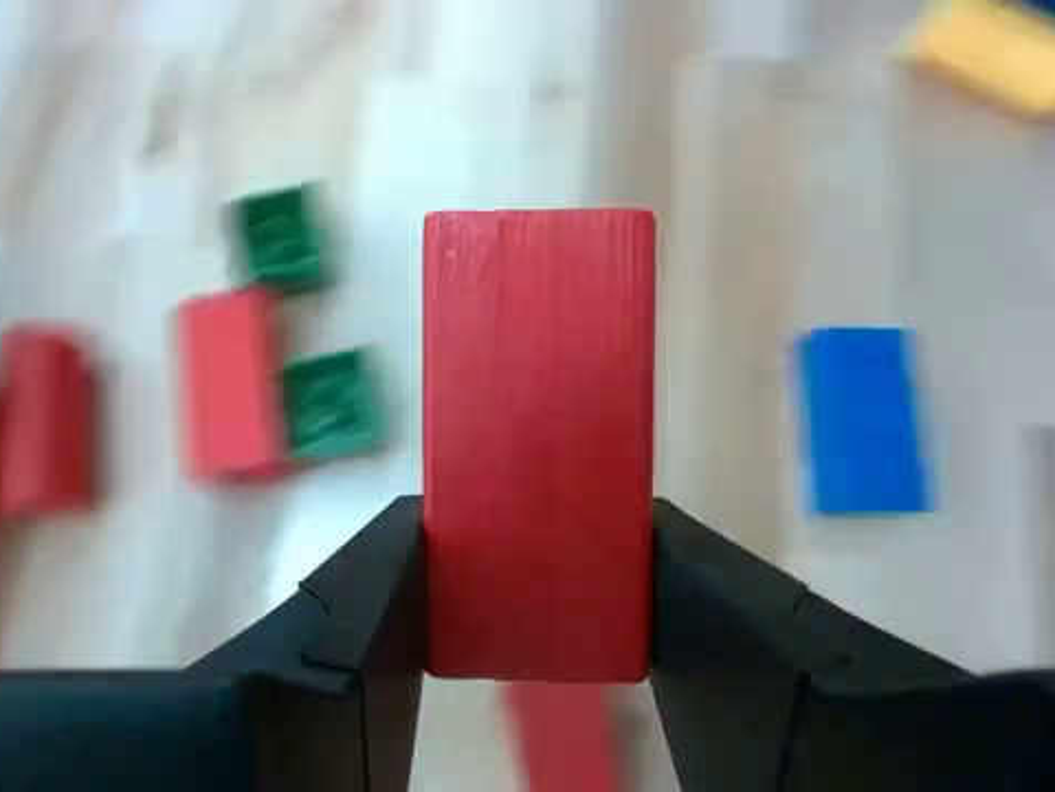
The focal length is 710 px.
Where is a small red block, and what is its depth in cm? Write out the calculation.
Pixel: (42, 471)
Edge pixels: (41, 326), (41, 513)
Size in the image = 513 - 326 = 187 px
Actual size ≈ 6.3 cm
Distance from the camera = focal length * actual size / size in the image = 710 * 6.3 / 187 = 23.9 cm
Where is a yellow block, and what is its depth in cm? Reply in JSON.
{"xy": [1034, 62], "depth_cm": 27.2}
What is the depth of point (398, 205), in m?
0.281
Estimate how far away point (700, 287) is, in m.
0.273
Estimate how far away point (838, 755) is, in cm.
5.4
